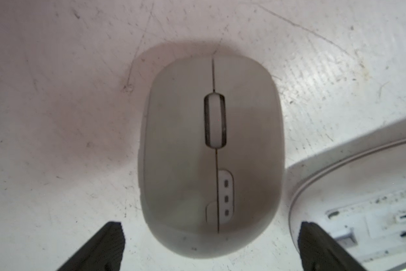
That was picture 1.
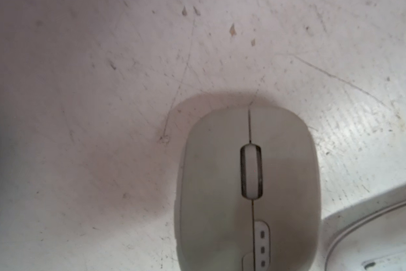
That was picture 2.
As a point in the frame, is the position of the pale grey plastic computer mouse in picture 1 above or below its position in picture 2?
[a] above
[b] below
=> [a]
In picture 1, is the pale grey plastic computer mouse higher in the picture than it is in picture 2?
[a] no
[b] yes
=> [b]
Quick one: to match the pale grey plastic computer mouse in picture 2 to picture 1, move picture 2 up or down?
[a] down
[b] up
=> [b]
